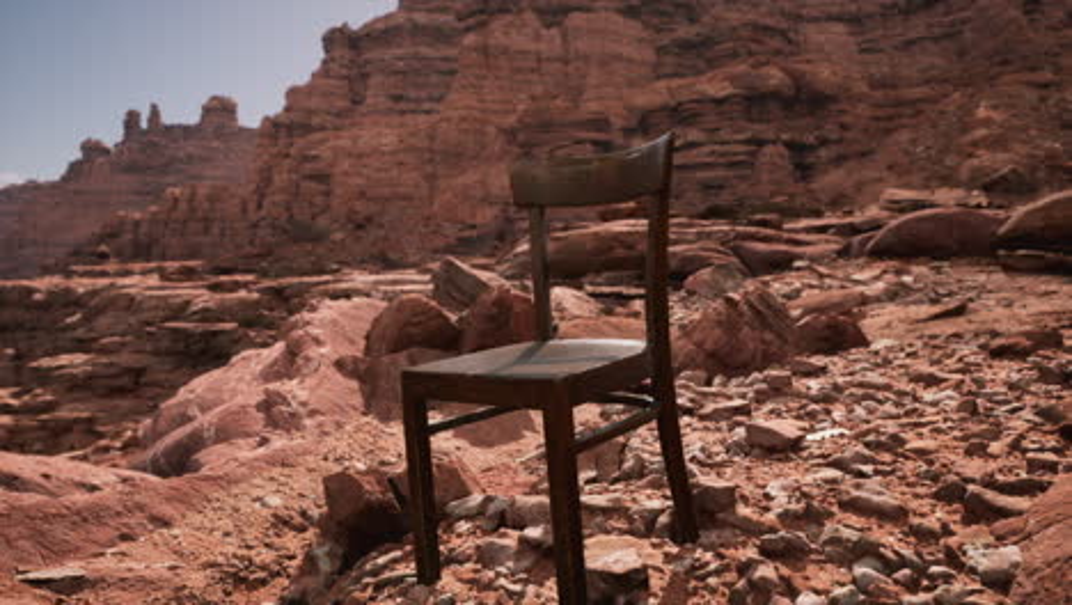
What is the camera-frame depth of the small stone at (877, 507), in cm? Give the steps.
Edge pixels: (839, 497), (908, 513)
Physical size across the view ≈ 20.4 cm
Apparent size = √((908 − 839)² + (513 − 497)²) = 71 px
Focal length ≈ 650 px
Depth = focal length × physical size ÷ apparent size = 650 × 20.4 ÷ 71 = 186.8 cm
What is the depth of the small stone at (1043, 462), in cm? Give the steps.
Edge pixels: (1024, 461), (1063, 462)
Physical size across the view ≈ 11.6 cm
Apparent size = √((1063 − 1024)² + (462 − 461)²) = 39 px
Depth = focal length × physical size ÷ apparent size = 650 × 11.6 ÷ 39 = 193.3 cm
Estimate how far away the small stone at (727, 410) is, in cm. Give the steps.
Edge pixels: (696, 415), (752, 404)
Physical size across the view ≈ 26.1 cm
Apparent size = √((752 − 696)² + (415 − 404)²) = 57 px
Depth = focal length × physical size ÷ apparent size = 650 × 26.1 ÷ 57 = 297.6 cm
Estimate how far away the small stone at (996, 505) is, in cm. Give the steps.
Edge pixels: (963, 495), (1026, 511)
Physical size across the view ≈ 17.4 cm
Apparent size = √((1026 − 963)² + (511 − 495)²) = 65 px
Depth = focal length × physical size ÷ apparent size = 650 × 17.4 ÷ 65 = 174.0 cm
